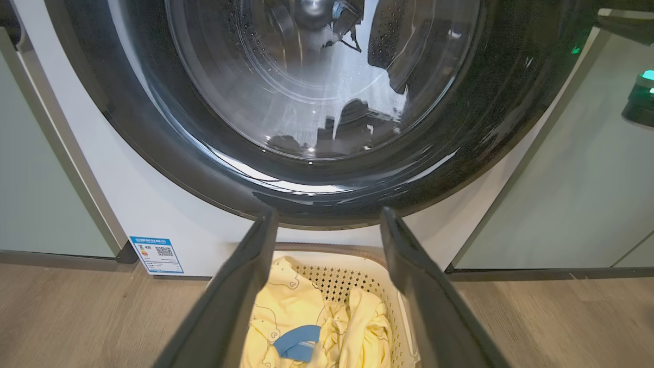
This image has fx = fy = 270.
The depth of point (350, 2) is 9.8 inches.
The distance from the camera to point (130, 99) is 10.3 inches.
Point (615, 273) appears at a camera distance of 26.2 inches.
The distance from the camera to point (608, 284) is 25.9 inches.
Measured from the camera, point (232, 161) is 12.5 inches away.
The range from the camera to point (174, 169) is 12.3 inches.
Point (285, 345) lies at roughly 16.5 inches from the camera.
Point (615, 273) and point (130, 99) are 43.1 inches apart.
